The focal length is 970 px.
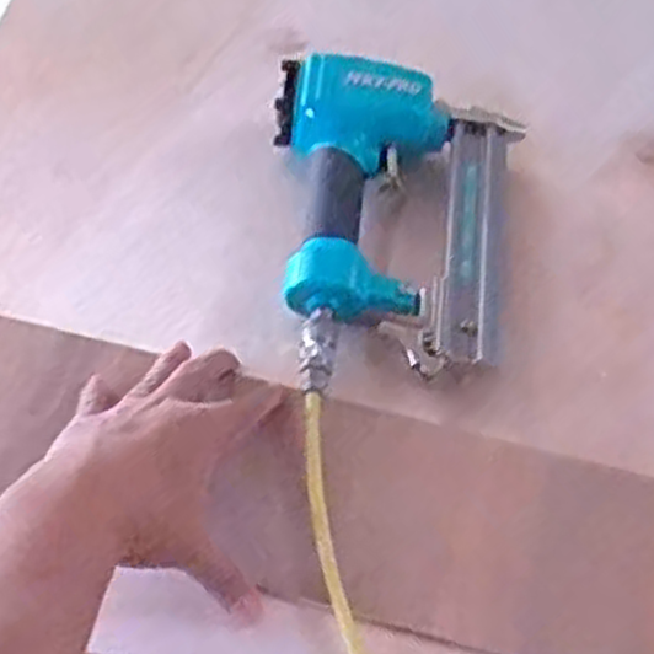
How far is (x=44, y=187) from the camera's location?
684 millimetres

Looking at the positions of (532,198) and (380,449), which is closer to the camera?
(380,449)

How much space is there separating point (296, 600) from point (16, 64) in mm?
453

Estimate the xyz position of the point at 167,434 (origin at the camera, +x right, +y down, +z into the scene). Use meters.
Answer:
(-0.081, 0.055, 0.488)

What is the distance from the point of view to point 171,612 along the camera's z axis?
519mm

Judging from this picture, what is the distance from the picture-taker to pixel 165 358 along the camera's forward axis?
0.586 meters

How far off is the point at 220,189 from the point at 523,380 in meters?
0.244

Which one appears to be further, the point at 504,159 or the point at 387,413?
the point at 504,159

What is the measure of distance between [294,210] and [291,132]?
0.056m

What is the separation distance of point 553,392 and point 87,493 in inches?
12.33

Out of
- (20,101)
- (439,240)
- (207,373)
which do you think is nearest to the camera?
(207,373)

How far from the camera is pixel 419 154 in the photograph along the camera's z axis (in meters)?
0.662

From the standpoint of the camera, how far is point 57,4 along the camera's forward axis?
0.755m

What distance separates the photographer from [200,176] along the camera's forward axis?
683mm

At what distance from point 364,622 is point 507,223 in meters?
0.286

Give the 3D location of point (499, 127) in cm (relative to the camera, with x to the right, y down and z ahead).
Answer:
(11.9, -13.6, 67.8)

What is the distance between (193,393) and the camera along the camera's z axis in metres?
0.539

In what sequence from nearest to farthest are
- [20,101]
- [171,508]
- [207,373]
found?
[171,508], [207,373], [20,101]

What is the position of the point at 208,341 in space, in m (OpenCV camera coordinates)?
(-0.076, 0.009, 0.623)

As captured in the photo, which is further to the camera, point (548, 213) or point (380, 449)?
point (548, 213)

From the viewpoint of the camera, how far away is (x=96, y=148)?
702 mm

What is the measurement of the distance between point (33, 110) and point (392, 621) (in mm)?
447

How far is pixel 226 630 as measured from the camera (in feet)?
1.694
